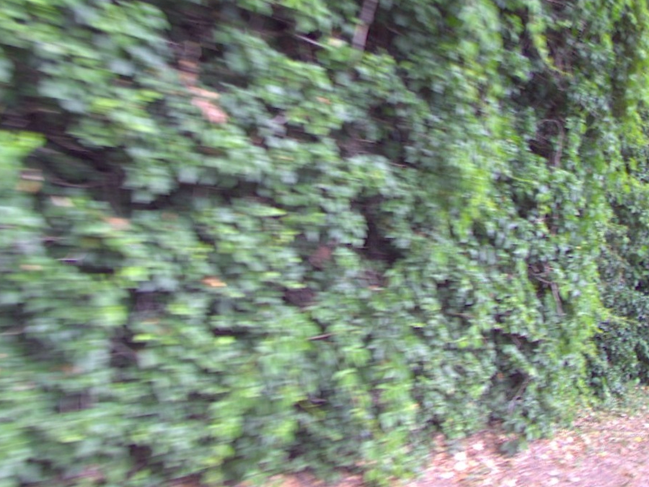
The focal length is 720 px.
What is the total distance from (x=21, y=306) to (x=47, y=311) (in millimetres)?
117

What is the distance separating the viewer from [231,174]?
325 centimetres

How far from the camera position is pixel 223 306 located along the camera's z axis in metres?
3.38

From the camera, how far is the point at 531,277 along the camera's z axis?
6249 millimetres

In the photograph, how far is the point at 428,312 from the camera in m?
5.20

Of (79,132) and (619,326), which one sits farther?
(619,326)

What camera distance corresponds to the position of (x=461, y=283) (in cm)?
515

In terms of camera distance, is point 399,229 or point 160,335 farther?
point 399,229

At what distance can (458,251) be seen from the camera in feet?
15.8

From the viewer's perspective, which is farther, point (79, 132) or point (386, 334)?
point (386, 334)

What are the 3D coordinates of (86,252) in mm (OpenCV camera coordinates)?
(-969, 35, 2827)

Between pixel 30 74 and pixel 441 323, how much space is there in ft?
9.85

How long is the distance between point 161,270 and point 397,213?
1.65 m

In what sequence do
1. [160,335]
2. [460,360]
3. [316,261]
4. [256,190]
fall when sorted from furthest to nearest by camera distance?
1. [460,360]
2. [316,261]
3. [256,190]
4. [160,335]

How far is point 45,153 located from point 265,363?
4.45ft

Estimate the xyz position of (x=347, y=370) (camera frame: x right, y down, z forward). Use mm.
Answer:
(127, 696, 4082)

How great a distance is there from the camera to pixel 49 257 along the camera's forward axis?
9.28 ft

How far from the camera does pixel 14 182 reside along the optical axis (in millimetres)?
2742

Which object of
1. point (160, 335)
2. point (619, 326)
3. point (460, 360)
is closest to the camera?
point (160, 335)

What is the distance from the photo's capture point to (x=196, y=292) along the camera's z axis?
3219 millimetres

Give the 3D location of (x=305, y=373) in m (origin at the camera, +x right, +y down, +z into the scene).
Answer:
(-0.10, 0.66, 3.76)

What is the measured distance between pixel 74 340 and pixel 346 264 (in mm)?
2084

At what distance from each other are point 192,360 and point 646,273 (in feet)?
24.6
